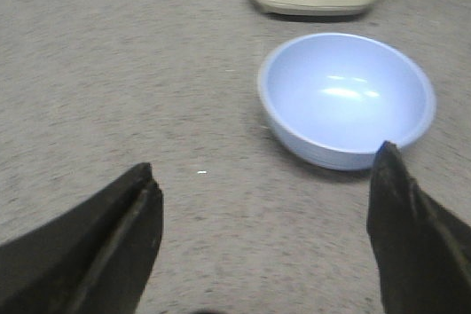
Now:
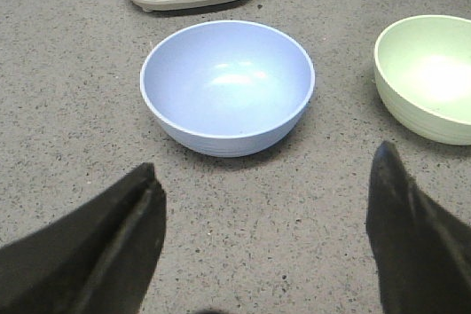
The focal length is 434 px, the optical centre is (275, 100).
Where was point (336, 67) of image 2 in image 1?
[446, 100]
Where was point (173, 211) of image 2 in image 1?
[268, 210]
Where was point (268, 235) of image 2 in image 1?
[357, 255]
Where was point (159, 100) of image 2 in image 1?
[271, 100]
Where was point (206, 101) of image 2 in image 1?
[311, 109]
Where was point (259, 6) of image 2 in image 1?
[372, 24]
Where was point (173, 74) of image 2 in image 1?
[286, 77]
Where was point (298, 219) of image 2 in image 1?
hidden
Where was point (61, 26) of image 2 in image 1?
[186, 13]
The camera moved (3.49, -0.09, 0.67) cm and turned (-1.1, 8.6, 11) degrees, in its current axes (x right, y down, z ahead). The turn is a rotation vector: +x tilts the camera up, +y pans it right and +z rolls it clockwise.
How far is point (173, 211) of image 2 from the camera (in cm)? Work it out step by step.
Same point in image 1: (268, 210)
Lens distortion: small
With the camera's turn undone = (268, 210) rotated by (1.1, -8.6, -11) degrees = (223, 208)
Parallax in x = 223 - 173 = 50 px
Pixels from centre = 223 - 275 = -52 px
Depth = (focal length * move right - pixels from centre * move ahead) / parallax = (434 * 3.49 - (-52) * 0.67) / 50 = (1514.66 - (-34.84)) / 50 = 1549.5 / 50 = 31.0 cm
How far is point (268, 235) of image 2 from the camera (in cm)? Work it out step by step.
Same point in image 1: (357, 255)
Lens distortion: small
With the camera's turn undone = (357, 255) rotated by (1.1, -8.6, -11) degrees = (317, 231)
Parallax in x = 317 - 268 = 49 px
Pixels from centre = 317 - 275 = 42 px
Depth = (focal length * move right - pixels from centre * move ahead) / parallax = (434 * 3.49 - 42 * 0.67) / 49 = (1514.66 - 28.14) / 49 = 1486.52 / 49 = 30.3 cm
